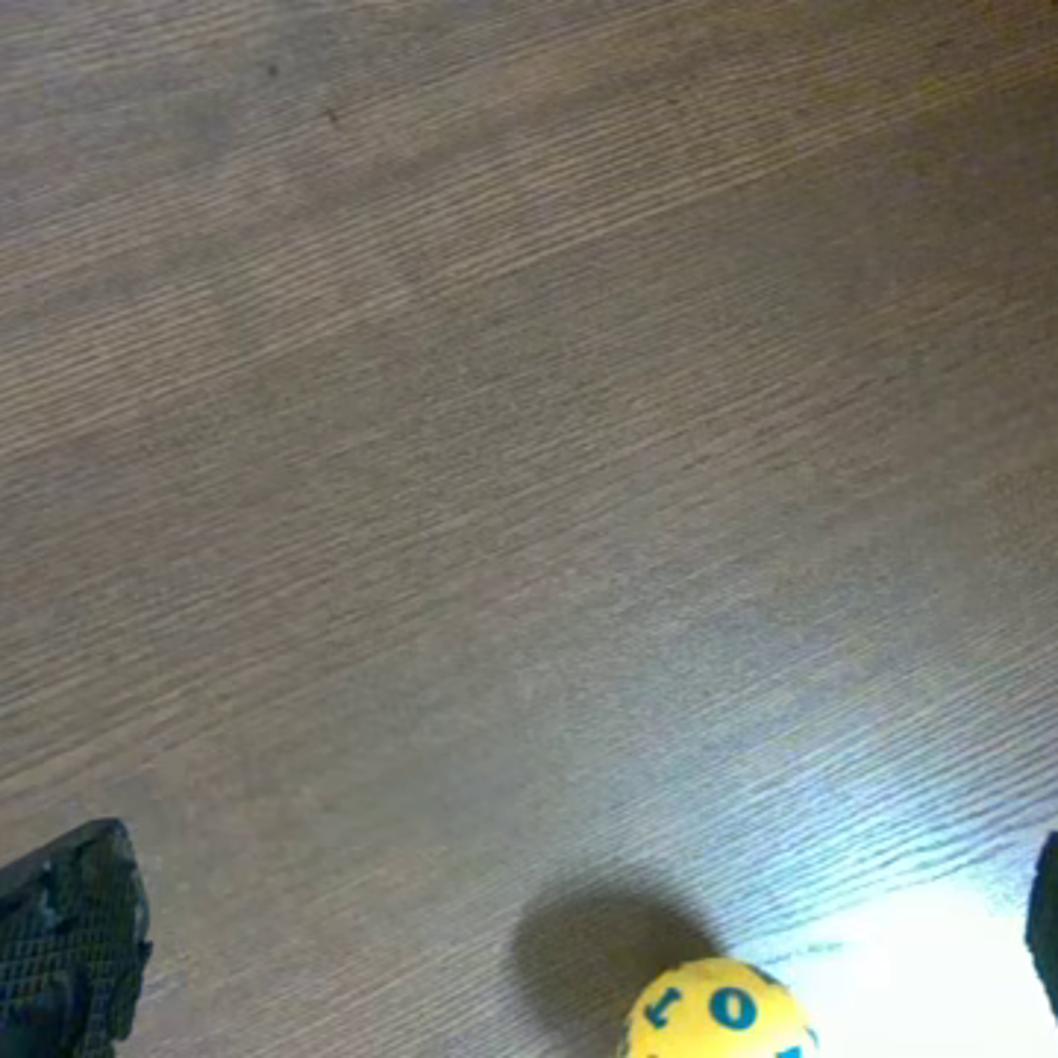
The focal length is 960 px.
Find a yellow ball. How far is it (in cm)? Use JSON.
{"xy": [715, 1012], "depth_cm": 28.4}
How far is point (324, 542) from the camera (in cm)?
31.8
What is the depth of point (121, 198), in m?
0.309
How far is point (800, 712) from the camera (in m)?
0.353
